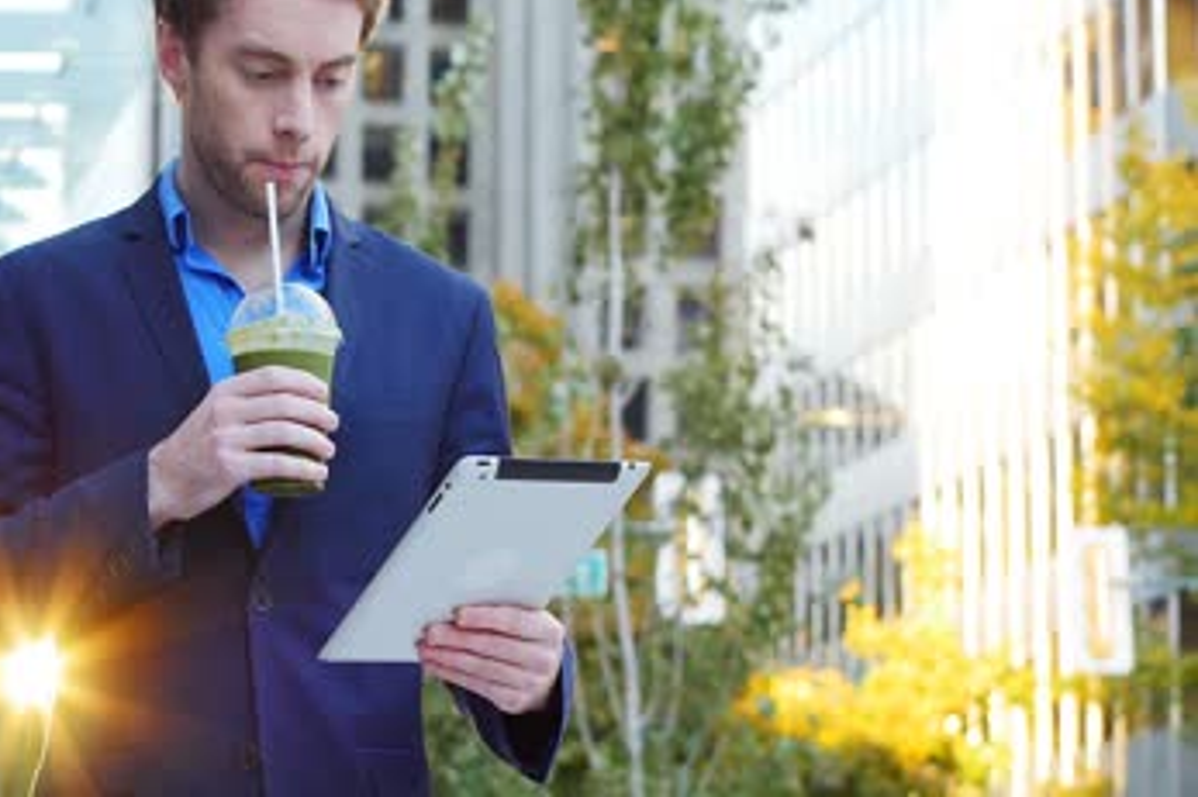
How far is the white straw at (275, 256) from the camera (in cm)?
335.4
